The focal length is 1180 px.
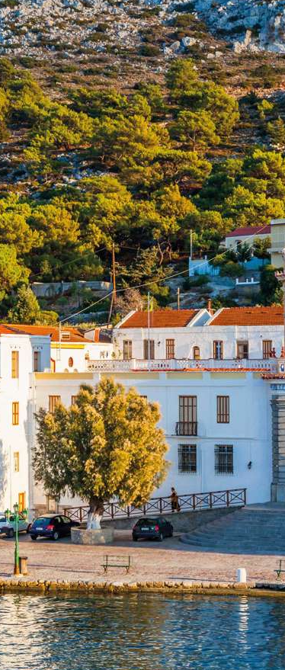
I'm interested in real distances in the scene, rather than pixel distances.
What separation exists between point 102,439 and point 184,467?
874 centimetres

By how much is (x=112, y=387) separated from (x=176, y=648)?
1914cm

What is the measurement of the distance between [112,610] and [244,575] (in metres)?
5.21

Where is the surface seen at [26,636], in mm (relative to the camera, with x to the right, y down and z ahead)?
(-3583, 9305, 36340)

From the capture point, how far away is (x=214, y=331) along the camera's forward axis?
72992mm

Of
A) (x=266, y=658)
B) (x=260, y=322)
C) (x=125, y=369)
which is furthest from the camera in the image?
(x=260, y=322)

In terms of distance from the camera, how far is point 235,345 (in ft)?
239

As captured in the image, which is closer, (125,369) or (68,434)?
(68,434)

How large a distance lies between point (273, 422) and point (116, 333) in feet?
72.6

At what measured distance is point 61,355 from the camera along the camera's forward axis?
67.1 metres

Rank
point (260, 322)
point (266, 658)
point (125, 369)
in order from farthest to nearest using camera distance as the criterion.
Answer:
point (260, 322) > point (125, 369) > point (266, 658)

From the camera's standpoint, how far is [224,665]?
33329 millimetres

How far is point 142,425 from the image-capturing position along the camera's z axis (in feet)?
169

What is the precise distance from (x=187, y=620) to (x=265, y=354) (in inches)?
1234

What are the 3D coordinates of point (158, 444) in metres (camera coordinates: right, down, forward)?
(0.69, 4.85, 52.06)

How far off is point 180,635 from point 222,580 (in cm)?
618

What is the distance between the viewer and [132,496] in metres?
50.6

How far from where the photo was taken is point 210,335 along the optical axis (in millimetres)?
72806

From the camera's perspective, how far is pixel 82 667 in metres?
33.6

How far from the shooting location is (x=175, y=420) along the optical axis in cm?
5821

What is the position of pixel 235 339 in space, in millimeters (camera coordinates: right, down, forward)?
(5776, 284, 72804)

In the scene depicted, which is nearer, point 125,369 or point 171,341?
point 125,369

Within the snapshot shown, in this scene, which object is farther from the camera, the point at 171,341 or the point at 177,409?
the point at 171,341
